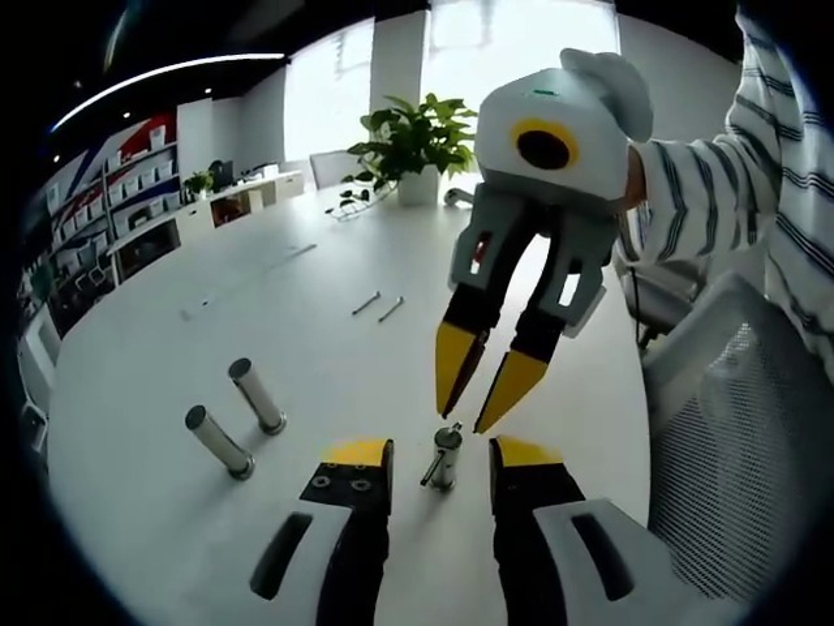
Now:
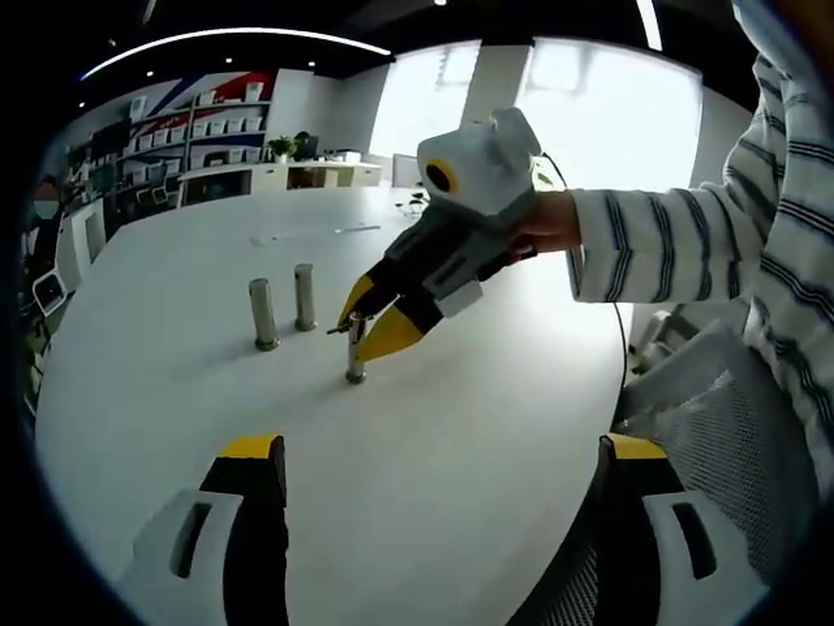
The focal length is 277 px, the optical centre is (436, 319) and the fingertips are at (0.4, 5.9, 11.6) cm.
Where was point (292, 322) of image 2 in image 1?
[256, 427]
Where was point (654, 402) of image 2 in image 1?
[682, 372]
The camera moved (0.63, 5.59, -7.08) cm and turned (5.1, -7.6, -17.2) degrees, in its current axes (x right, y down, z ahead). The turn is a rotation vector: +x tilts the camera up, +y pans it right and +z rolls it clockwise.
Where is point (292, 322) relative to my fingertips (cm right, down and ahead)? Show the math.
Match in image 1: (256, 427)
Lens distortion: too large to triangulate
Depth: about 26.6 cm
Right of the camera: about -15.3 cm
Down from the camera: about 0.4 cm
Offset = (right, down, depth) - fingertips = (-15.3, 0.4, 26.6) - (0.4, 5.9, 11.6) = (-15.7, -5.5, 15.0) cm
Between the fingers? no
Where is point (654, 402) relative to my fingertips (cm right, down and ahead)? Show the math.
Match in image 1: (682, 372)
Lens distortion: too large to triangulate
Depth: about 22.9 cm
Right of the camera: about 24.5 cm
Down from the camera: about 9.3 cm
Offset = (right, down, depth) - fingertips = (24.5, 9.3, 22.9) - (0.4, 5.9, 11.6) = (24.1, 3.4, 11.3) cm
Between the fingers? no
